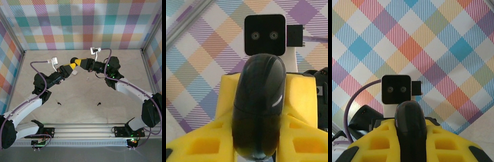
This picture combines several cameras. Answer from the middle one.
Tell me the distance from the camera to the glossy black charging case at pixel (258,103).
71 mm
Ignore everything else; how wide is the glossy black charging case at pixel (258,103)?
19 mm
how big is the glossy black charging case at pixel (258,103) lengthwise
44 mm
